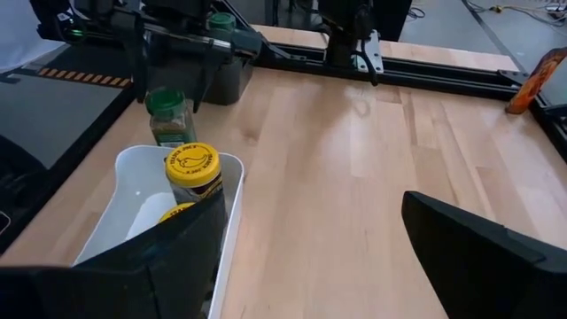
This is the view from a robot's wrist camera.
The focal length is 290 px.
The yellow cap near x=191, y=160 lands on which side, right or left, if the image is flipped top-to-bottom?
left
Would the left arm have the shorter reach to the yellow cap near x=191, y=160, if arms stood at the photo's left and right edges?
yes
